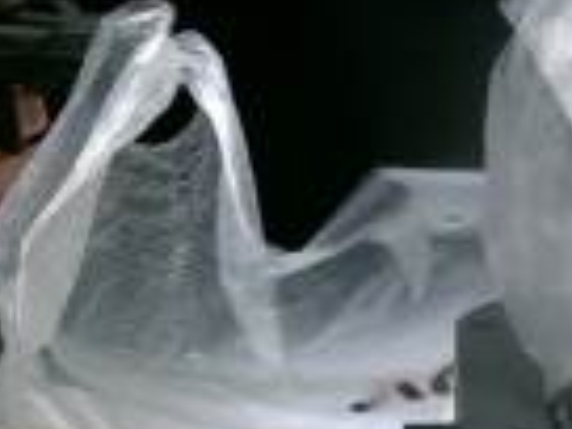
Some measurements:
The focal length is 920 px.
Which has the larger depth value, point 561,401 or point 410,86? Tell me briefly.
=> Probably point 410,86.
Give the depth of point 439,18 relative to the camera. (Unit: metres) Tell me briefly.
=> The depth is 1.40 metres.
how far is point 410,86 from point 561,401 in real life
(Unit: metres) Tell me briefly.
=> About 1.35 metres.
